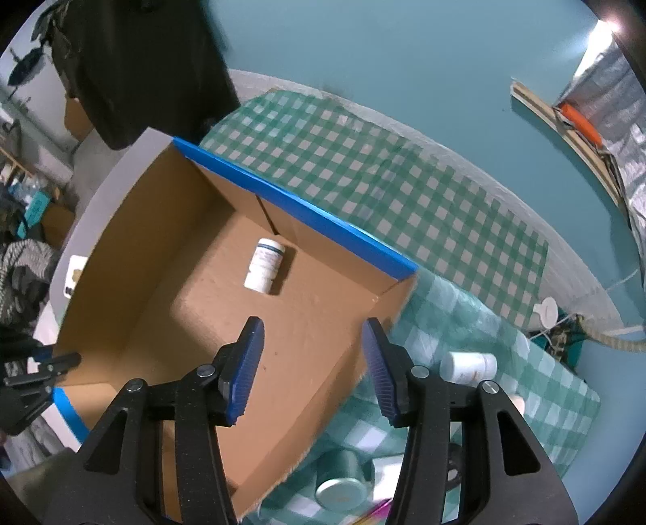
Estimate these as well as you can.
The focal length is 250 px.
From the lens, the spot at pixel (x=416, y=127) is about 62.5 centimetres away.
Looking through the camera, the spot at pixel (x=131, y=237) is about 19.2 centimetres away.
The depth of the spot at pixel (x=107, y=352) is 21.3 centimetres.
From where the picture was taken, the spot at pixel (x=236, y=444) is about 20.4 centimetres away.
